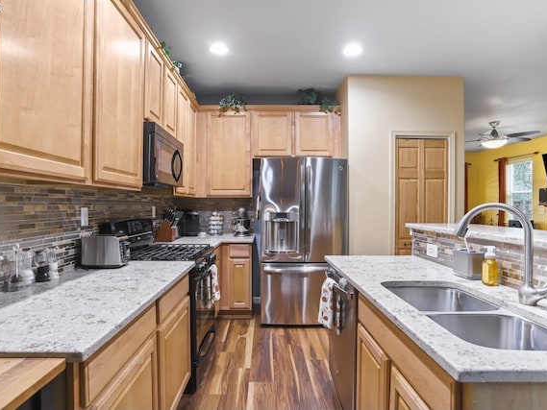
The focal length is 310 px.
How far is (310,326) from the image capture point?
10.5ft

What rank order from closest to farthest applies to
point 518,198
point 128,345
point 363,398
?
1. point 128,345
2. point 363,398
3. point 518,198

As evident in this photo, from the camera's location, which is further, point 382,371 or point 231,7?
point 231,7

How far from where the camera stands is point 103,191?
2.07 meters

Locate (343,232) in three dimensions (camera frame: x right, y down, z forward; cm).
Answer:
(73, 29, 323)

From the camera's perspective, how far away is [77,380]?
31.3 inches

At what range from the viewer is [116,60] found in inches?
62.0

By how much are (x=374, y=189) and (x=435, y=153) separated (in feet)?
2.56

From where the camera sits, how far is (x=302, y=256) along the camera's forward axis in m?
3.19

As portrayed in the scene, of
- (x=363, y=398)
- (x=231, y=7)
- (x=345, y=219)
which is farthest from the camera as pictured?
(x=345, y=219)

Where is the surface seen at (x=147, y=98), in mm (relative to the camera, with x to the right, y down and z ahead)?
(-827, -700, 1994)

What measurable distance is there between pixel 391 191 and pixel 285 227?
48.2 inches

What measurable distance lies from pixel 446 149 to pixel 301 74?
177 cm

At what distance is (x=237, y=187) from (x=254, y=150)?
0.49 meters

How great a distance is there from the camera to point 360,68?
318 cm

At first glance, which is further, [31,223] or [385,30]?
[385,30]

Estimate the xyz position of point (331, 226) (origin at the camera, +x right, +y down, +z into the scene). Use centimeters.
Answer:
(60, 22, 321)

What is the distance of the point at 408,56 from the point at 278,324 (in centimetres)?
291

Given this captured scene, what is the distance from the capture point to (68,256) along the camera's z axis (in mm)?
1691

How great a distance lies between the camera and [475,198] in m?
8.00

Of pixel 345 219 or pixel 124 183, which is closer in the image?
pixel 124 183

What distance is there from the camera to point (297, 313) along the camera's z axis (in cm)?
319

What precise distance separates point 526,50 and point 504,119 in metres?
2.74
